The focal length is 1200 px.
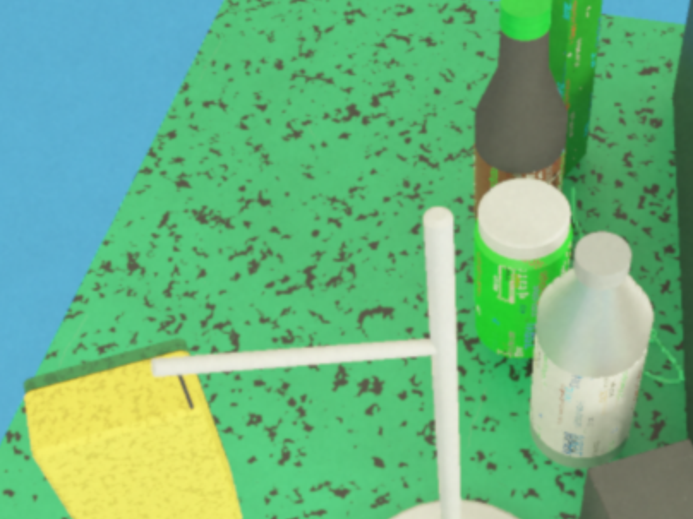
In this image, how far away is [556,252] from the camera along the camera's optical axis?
29.24 inches

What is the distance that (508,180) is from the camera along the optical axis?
2.502 ft

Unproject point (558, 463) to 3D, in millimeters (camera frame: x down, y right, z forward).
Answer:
(133, 138, 771)

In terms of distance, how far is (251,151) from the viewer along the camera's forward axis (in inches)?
38.19

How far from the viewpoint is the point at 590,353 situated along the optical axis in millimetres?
667

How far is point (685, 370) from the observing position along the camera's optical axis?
800 millimetres

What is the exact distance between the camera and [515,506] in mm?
755

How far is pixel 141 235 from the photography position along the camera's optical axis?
3.036 feet

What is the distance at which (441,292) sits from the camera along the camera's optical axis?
45.8cm

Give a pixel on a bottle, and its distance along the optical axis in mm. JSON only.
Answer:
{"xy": [589, 355], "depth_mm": 668}
